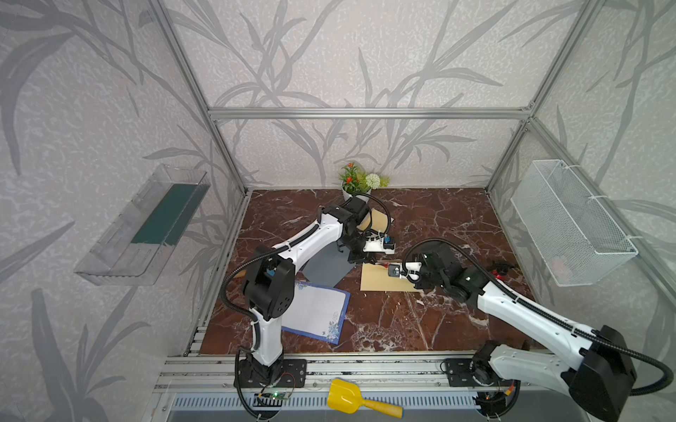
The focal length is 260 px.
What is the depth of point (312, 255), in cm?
57.7
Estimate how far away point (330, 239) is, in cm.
61.1
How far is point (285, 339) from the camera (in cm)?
81.3
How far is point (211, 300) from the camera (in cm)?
91.2
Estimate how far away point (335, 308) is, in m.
0.864
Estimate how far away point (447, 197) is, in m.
1.197
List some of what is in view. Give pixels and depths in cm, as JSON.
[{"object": "blue floral letter paper", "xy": [319, 312], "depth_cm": 85.9}, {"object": "artificial flower plant", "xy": [352, 178], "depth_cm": 104.4}]
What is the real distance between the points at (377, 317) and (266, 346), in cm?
38.2
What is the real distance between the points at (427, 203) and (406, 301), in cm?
47.6
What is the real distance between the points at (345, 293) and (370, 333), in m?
0.154
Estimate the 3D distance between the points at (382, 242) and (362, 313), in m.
0.288
